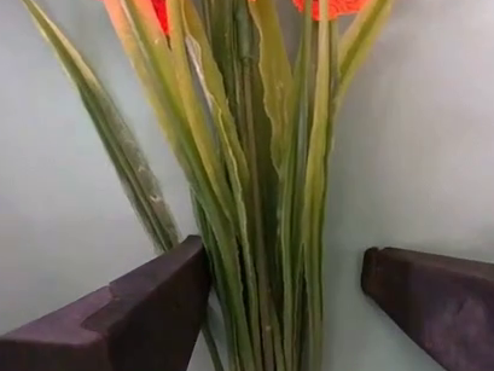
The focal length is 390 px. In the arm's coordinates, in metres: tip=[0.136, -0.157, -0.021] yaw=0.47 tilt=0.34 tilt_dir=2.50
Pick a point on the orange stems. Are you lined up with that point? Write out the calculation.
Orange stems: pixel (253, 204)
Where the gripper would land: (328, 251)
Offset right in the image ≈ -0.016 m
Offset up in the image ≈ 0.015 m
Image right, in the arm's axes = (cos(yaw), sin(yaw)) = (cos(0.47), sin(0.47)) = (0.892, 0.453)
Image up, in the arm's axes = (-sin(yaw), cos(yaw)) = (-0.453, 0.892)
Move = offset right × image right + offset up × image up = -0.016 × (0.892, 0.453) + 0.015 × (-0.453, 0.892) = (-0.021, 0.006) m
Target = tip + move = (0.136, -0.157) + (-0.021, 0.006) = (0.115, -0.151) m
Length of the move = √((-0.021)² + 0.006²) = 0.022 m
Lined up (within 0.02 m)? 0.022 ≥ 0.02, so no
